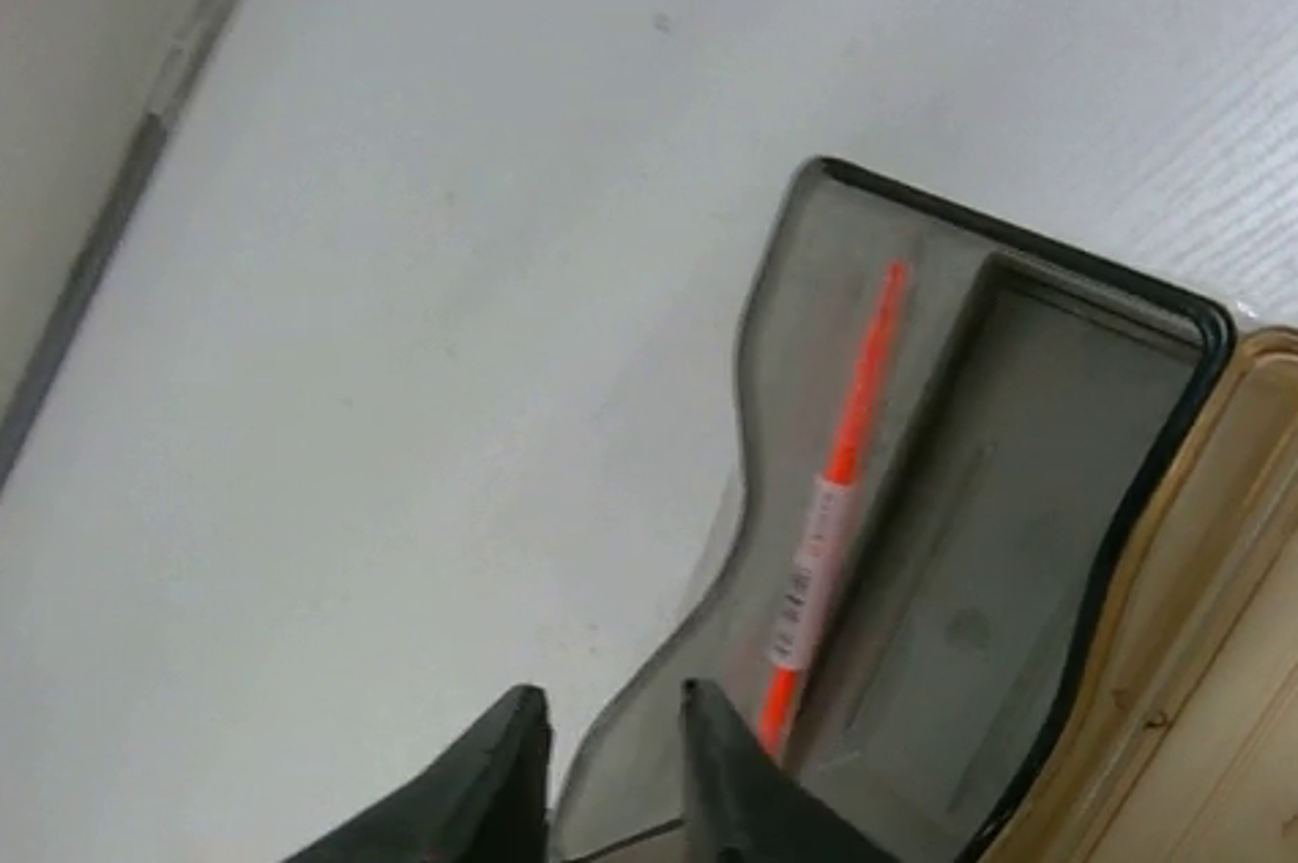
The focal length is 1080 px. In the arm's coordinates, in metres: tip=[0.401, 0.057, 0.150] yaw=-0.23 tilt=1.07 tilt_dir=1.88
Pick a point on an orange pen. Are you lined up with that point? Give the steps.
Orange pen: pixel (829, 539)
Where the gripper would land, going straight down: (992, 641)
Offset right in the image ≈ -0.024 m
Offset up in the image ≈ 0.022 m
Image right, in the arm's axes = (cos(yaw), sin(yaw)) = (cos(-0.23), sin(-0.23)) = (0.974, -0.228)
Image up, in the arm's axes = (-sin(yaw), cos(yaw)) = (0.228, 0.974)
Move = offset right × image right + offset up × image up = -0.024 × (0.974, -0.228) + 0.022 × (0.228, 0.974) = (-0.018, 0.027) m
Goal = tip + move = (0.401, 0.057) + (-0.018, 0.027) = (0.383, 0.084) m
Length of the move = √((-0.018)² + 0.027²) = 0.032 m
Lined up (within 0.02 m)? 0.032 ≥ 0.02, so no
